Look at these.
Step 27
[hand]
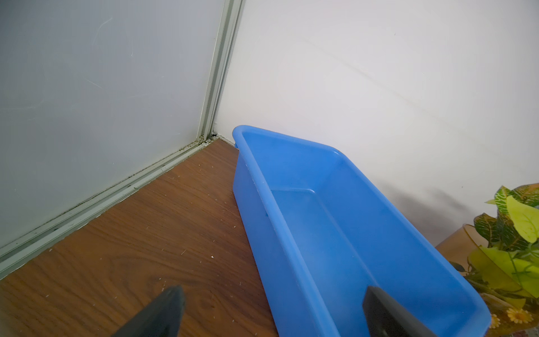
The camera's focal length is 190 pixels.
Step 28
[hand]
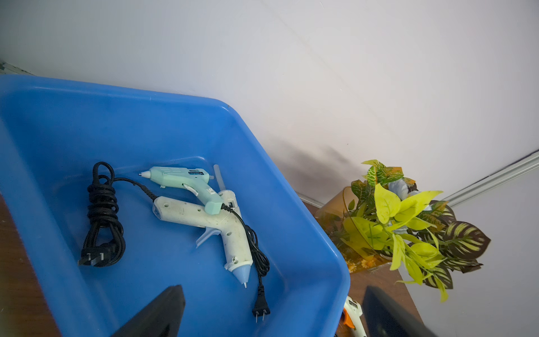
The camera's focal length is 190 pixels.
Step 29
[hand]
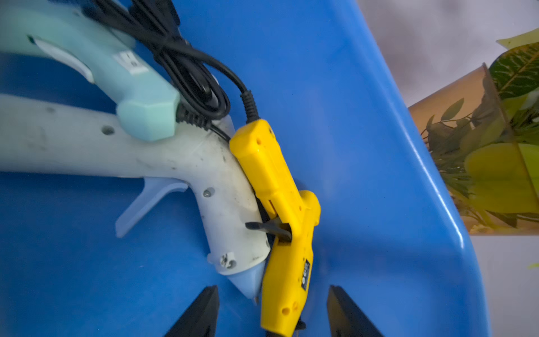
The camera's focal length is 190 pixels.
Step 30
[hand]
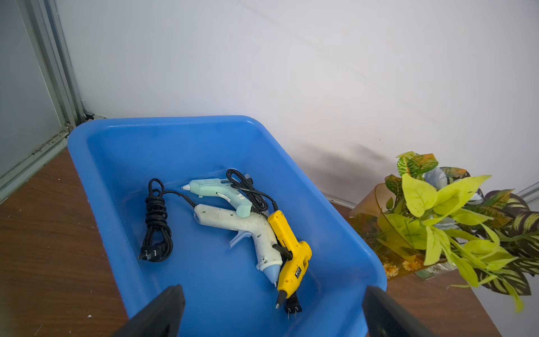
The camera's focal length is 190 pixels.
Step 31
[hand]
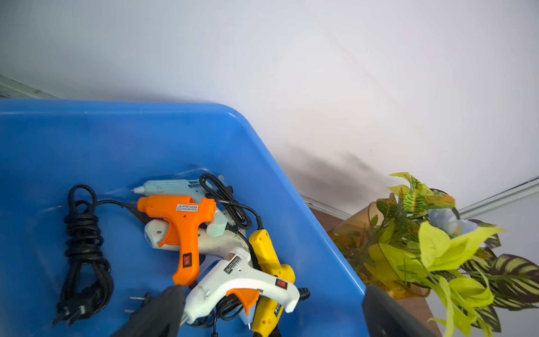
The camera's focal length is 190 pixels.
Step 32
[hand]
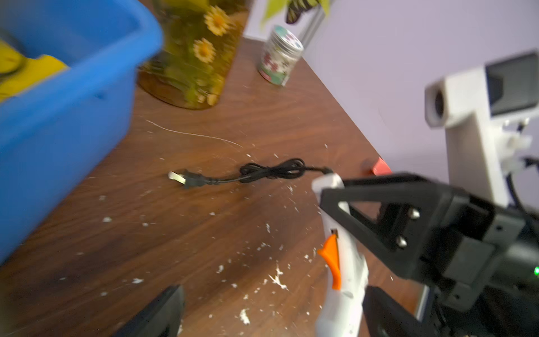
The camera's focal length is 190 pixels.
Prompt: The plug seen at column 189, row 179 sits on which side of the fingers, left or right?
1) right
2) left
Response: 2) left

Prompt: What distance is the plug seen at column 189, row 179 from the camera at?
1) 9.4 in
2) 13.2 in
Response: 1) 9.4 in

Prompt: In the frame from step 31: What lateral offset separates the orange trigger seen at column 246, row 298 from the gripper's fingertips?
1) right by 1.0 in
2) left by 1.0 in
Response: 2) left by 1.0 in

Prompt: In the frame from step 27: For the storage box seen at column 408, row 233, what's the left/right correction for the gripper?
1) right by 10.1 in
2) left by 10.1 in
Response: 1) right by 10.1 in

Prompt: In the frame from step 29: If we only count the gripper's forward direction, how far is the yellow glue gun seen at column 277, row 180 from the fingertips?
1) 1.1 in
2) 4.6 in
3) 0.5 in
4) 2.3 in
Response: 4) 2.3 in

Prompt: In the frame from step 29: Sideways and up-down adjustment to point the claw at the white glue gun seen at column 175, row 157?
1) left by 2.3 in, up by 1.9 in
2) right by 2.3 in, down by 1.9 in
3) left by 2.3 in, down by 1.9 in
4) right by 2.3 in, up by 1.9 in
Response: 1) left by 2.3 in, up by 1.9 in

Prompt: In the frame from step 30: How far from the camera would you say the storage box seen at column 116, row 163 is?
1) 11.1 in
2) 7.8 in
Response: 1) 11.1 in

